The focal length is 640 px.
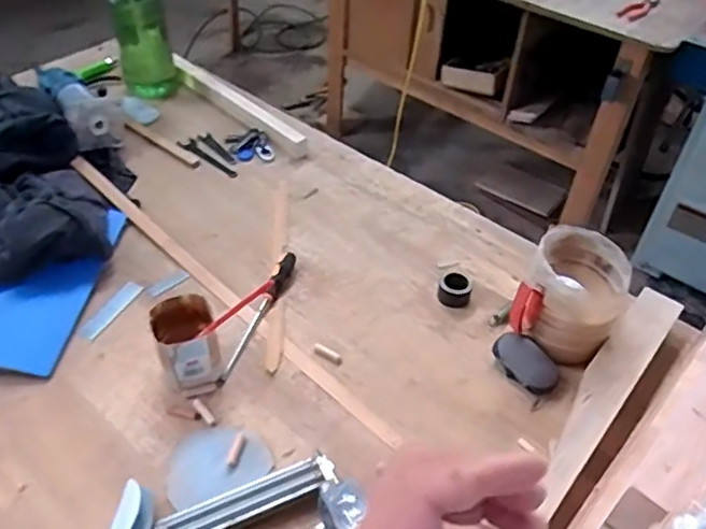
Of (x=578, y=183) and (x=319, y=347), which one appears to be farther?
(x=578, y=183)

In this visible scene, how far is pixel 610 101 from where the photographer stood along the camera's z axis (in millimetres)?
1700

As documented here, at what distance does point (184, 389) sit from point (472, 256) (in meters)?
0.464

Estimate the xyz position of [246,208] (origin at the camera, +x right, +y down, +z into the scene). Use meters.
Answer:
(-0.171, -0.091, 1.035)

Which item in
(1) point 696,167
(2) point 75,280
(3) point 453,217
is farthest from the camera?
(1) point 696,167

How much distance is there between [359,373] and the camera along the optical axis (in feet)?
2.665

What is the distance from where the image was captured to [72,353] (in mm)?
796

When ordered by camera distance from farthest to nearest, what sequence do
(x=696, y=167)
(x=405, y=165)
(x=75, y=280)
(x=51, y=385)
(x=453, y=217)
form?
(x=405, y=165), (x=696, y=167), (x=453, y=217), (x=75, y=280), (x=51, y=385)

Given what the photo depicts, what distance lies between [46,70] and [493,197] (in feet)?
4.619

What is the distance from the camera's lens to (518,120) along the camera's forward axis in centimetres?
197.7

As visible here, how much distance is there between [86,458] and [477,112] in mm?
1646

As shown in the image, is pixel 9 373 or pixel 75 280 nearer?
pixel 9 373

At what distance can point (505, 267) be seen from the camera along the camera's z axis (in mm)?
957

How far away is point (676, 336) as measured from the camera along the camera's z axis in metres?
0.844

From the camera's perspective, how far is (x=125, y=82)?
129.4 cm

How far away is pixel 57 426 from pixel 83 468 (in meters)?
0.065

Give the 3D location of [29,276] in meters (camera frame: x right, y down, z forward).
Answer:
(-0.424, 0.016, 0.843)

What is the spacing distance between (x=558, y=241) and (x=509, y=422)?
0.243m

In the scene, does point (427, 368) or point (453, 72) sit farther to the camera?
point (453, 72)

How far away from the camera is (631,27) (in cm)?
155.2

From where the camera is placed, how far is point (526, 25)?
178.9 centimetres

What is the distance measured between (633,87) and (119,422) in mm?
1509

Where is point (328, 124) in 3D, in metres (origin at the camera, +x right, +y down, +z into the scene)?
(-0.094, -0.547, 2.508)
